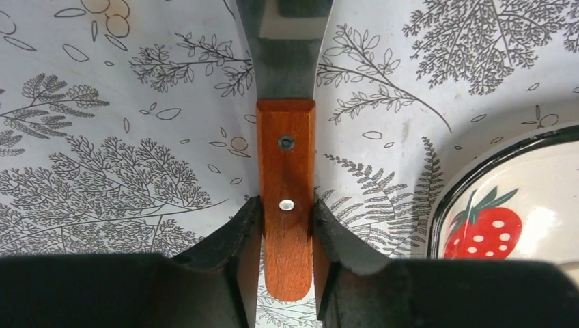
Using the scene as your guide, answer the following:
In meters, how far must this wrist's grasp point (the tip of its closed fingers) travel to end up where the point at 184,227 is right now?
0.060

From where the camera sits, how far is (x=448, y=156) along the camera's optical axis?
132 millimetres

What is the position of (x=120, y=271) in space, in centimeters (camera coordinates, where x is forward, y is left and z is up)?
(3.3, 1.9, -1.2)

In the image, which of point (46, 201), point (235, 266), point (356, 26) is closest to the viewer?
point (235, 266)

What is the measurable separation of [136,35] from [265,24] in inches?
1.90

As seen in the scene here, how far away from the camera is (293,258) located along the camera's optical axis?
0.146 meters

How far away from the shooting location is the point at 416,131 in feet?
0.412

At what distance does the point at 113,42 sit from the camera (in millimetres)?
108

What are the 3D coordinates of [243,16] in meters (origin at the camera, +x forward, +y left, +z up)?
(0.099, 0.016, 0.051)

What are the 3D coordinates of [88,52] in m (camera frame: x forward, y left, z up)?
(0.110, 0.077, 0.043)

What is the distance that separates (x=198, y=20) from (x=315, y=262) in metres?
0.097

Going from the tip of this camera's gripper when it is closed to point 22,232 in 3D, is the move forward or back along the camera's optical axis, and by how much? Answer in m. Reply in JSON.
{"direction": "forward", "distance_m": 0.020}

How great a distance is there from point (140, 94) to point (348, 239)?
0.324ft

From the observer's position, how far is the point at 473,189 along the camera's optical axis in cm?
13.7

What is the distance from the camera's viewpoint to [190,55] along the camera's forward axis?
110mm

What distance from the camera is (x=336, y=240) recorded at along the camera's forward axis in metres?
0.090

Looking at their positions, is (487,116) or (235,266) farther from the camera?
(487,116)

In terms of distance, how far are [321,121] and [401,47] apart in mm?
41

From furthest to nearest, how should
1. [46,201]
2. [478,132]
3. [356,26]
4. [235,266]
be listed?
[46,201] > [478,132] > [356,26] > [235,266]

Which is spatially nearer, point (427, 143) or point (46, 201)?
point (427, 143)

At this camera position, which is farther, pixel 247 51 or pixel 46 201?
pixel 46 201

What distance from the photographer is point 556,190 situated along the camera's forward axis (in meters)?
0.138

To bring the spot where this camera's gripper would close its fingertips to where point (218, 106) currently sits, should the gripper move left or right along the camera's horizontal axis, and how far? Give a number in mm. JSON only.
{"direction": "left", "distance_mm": 28}

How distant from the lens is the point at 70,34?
0.106 meters

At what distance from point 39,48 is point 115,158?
5.1 cm

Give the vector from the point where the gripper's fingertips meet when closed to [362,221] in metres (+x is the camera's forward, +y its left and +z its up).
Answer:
(0.008, -0.040, -0.011)

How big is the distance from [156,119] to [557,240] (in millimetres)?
213
